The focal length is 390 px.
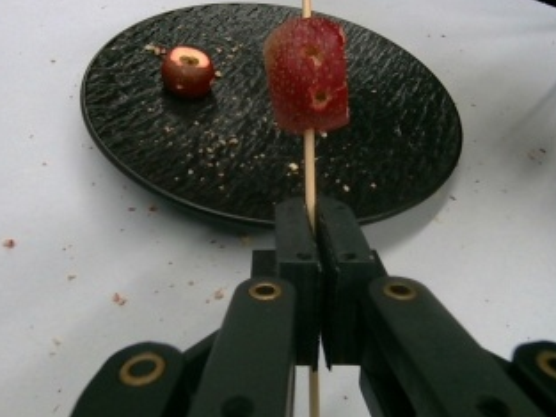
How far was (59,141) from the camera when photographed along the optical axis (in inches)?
7.82

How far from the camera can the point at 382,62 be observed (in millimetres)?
261

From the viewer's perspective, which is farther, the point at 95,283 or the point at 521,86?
the point at 521,86

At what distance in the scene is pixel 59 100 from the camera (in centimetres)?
22.0

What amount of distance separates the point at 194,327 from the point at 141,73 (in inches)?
6.00

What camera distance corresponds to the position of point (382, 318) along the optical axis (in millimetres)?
64

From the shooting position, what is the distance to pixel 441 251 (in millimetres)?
185

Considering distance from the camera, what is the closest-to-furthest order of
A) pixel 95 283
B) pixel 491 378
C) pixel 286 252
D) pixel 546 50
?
pixel 491 378
pixel 286 252
pixel 95 283
pixel 546 50

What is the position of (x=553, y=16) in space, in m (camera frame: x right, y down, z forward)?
(0.290, -0.202, 0.409)

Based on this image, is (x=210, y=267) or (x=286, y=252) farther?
(x=210, y=267)

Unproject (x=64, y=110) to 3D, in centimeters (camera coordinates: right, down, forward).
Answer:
(-12.1, -5.5, 21.5)

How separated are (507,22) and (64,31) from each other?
1.321ft

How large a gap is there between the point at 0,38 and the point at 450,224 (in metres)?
0.306

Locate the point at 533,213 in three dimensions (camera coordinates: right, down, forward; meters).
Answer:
(0.138, 0.003, 0.209)

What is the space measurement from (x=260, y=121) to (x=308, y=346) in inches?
6.27

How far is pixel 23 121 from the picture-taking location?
0.205m

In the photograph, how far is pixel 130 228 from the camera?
170 mm

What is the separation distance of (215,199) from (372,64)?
0.539ft

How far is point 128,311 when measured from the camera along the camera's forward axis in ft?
0.477

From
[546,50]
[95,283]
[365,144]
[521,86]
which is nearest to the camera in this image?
[95,283]

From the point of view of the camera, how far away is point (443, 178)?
0.606 feet

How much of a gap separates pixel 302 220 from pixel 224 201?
72 mm
